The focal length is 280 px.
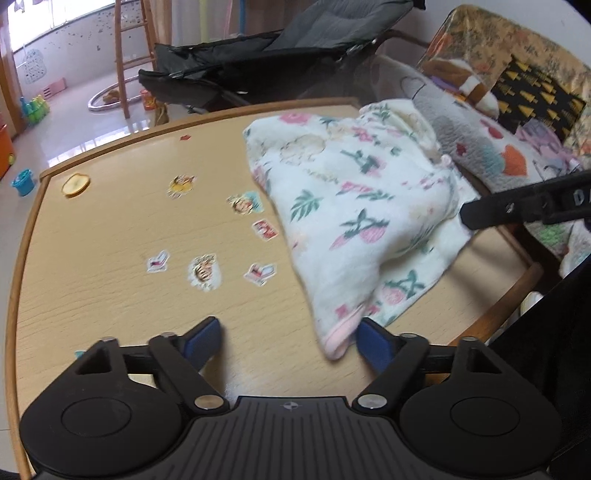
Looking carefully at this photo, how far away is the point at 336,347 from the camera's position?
0.474 ft

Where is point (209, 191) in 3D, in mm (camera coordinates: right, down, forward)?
(-79, -61, 248)

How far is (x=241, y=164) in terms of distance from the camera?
0.906ft

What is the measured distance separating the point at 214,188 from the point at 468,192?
0.916 ft

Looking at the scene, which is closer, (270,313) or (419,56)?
(270,313)

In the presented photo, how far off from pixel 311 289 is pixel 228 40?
1.15 meters

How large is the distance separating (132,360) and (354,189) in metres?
0.18

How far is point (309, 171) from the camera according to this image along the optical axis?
21.3 cm

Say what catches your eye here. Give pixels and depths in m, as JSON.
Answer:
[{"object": "quilted sofa", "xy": [499, 140], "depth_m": 0.624}, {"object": "wooden table", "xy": [111, 295], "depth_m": 0.174}, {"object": "white floral garment", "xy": [355, 207], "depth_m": 0.187}]

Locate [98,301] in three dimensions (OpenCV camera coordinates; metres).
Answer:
(-0.146, 0.035, 0.170)

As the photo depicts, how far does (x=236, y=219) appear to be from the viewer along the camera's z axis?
0.23 meters

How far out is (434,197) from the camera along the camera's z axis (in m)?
0.20

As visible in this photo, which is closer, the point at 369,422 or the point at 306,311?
the point at 369,422

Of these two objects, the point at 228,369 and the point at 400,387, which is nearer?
the point at 400,387

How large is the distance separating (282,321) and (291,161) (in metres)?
0.14

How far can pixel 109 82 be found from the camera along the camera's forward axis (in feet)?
6.51

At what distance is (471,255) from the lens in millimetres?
222

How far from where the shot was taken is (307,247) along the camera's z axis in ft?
0.58
